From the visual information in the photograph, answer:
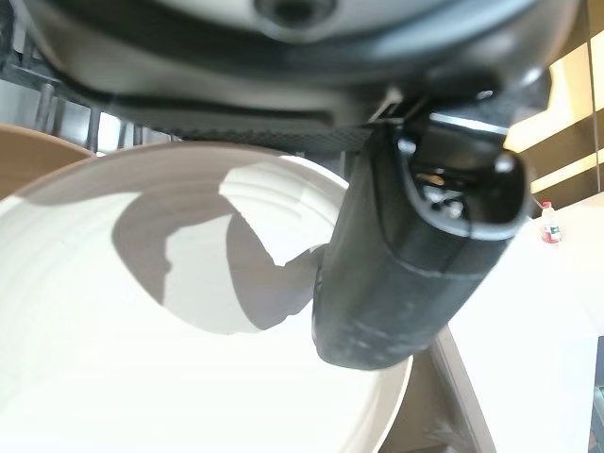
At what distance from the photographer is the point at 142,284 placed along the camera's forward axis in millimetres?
118

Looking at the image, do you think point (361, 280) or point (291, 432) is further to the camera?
point (291, 432)

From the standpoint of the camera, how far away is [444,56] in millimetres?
39

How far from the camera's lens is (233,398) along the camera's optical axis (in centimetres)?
12.7

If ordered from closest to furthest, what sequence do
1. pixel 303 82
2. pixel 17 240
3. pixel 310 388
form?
pixel 303 82
pixel 17 240
pixel 310 388

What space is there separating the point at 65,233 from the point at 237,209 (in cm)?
6.1

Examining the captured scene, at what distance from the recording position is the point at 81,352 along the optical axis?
0.362ft

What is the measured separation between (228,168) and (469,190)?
0.282 feet

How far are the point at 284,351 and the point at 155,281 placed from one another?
0.207ft

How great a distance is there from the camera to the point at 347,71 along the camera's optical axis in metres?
0.05

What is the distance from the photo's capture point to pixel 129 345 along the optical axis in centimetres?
11.6

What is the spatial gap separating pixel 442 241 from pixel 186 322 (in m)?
0.11

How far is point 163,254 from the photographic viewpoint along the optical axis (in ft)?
0.39

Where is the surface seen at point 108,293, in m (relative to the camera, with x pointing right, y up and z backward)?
(-0.082, -0.022, -0.114)

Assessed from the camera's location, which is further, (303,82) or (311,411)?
(311,411)

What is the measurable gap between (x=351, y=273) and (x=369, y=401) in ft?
0.33

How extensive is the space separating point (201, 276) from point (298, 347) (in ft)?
0.18

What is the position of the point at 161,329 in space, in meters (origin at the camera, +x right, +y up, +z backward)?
(-0.064, -0.039, -0.120)

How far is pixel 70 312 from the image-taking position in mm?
109

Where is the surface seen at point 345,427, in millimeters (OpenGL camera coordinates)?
(14, -88, -133)

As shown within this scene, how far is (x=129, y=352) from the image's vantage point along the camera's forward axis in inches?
4.56

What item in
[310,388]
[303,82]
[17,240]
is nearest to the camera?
[303,82]
